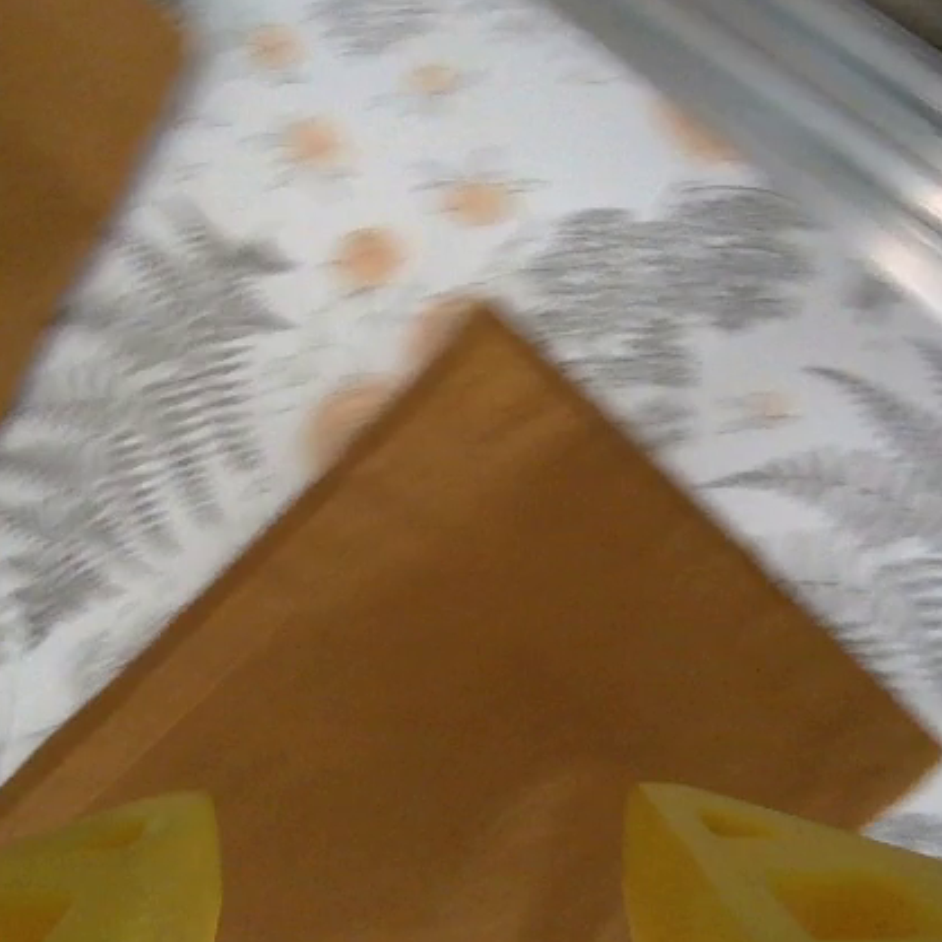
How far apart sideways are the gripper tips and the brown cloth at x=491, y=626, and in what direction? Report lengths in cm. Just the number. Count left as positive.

-2.4

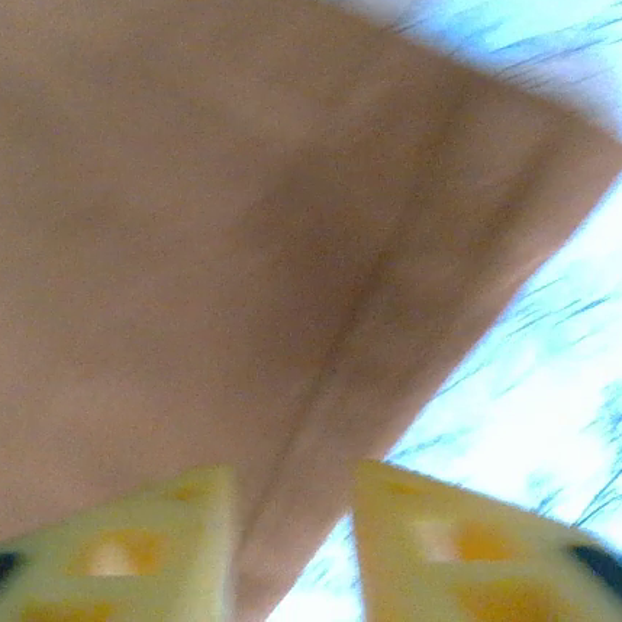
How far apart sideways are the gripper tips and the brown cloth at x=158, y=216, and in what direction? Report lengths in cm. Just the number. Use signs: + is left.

+2.9

